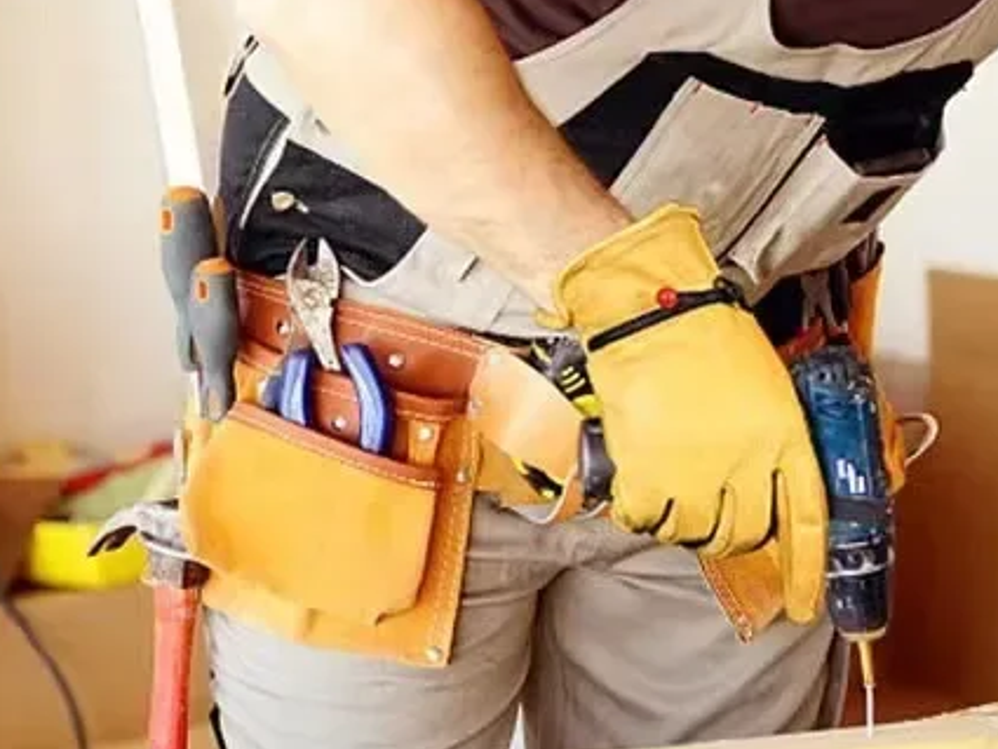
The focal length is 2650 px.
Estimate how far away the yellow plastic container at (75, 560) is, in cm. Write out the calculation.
Edges: (26, 552), (145, 564)
Actual size ≈ 15.6 cm
Size in pixels = sqrt((145 - 26)^2 + (564 - 552)^2) = 120 px
Distance = focal length * actual size / size in pixels = 2650 * 15.6 / 120 = 344.5 cm
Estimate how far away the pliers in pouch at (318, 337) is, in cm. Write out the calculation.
Edges: (310, 243), (310, 428)
Actual size ≈ 14.3 cm
Size in pixels = 428 - 243 = 185 px
Distance = focal length * actual size / size in pixels = 2650 * 14.3 / 185 = 204.8 cm
